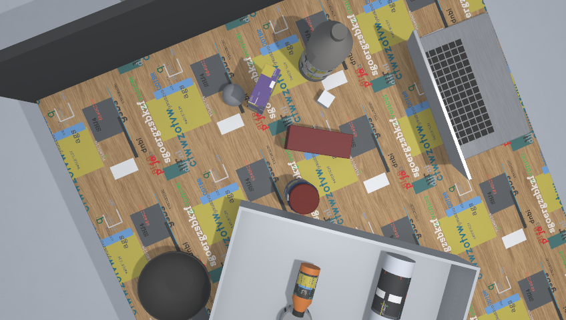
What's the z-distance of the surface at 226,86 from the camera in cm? 101.1 cm or so.
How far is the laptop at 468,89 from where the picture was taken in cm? I'd estimate 108.1 cm.
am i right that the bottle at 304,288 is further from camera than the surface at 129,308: No
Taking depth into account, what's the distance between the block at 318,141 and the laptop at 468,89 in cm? That's roughly 44.2 cm.
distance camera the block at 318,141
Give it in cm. It's about 97.9 cm away.
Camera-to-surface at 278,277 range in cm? The surface at 278,277 sits about 107.2 cm away.
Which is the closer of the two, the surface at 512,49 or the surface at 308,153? Going with the surface at 308,153.
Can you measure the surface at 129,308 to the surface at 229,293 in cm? roughly 117.1 cm
